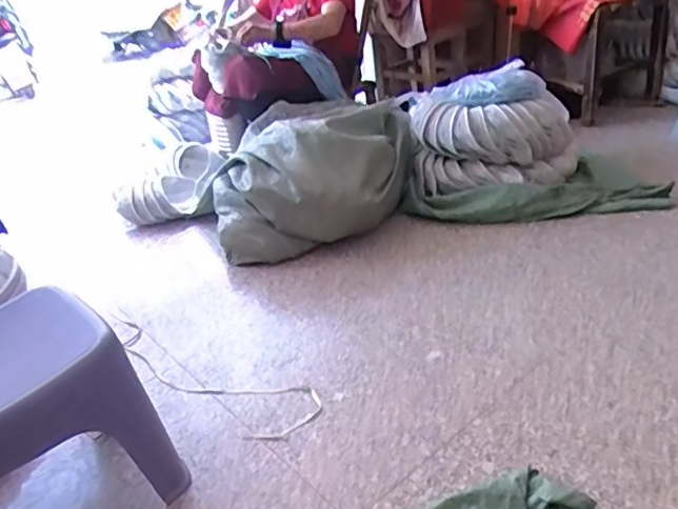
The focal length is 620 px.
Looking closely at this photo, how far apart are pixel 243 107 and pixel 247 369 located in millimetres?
1102

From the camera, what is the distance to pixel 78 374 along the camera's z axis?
0.932 m

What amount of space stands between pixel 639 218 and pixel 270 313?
106.6cm

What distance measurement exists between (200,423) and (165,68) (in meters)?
1.769

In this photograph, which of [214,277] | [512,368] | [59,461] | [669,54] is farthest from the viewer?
[669,54]

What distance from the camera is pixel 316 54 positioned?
232.0 centimetres

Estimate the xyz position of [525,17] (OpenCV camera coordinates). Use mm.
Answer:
(748, -950, 2468)

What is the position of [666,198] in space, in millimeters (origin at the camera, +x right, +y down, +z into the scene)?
(958, -164, 1802)

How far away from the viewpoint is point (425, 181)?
1.902 meters

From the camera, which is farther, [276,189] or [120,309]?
[276,189]

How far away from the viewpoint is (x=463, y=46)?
253.8 centimetres

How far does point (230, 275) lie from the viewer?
169.9cm

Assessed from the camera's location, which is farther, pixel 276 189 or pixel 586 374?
pixel 276 189

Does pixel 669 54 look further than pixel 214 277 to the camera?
Yes

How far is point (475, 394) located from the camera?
1220mm

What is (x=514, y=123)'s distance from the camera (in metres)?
1.844

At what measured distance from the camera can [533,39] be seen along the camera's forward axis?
254.8cm

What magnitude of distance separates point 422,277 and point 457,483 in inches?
25.71

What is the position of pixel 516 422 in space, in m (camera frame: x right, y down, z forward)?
(0.330, 0.312, 1.147)

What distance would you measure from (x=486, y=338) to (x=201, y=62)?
149.9cm

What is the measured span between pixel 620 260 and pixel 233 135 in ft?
4.300

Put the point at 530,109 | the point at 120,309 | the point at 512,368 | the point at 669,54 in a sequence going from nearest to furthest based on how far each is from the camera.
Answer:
the point at 512,368
the point at 120,309
the point at 530,109
the point at 669,54

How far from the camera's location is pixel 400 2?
2.387 meters
